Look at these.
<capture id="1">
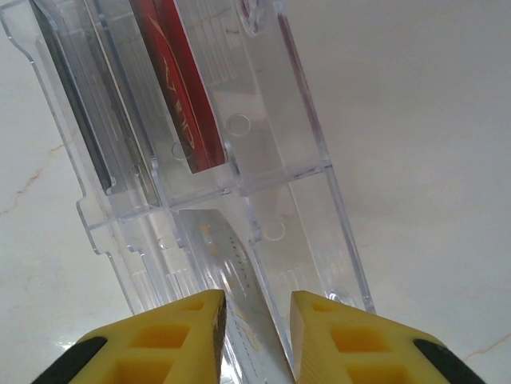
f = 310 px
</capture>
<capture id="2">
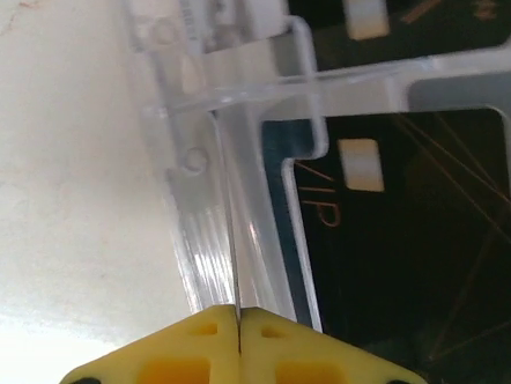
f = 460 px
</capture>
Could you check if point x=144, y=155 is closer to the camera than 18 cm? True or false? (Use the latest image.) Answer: true
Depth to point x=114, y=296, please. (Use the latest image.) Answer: 13.6 cm
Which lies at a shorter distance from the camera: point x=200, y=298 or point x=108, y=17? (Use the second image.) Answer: point x=108, y=17
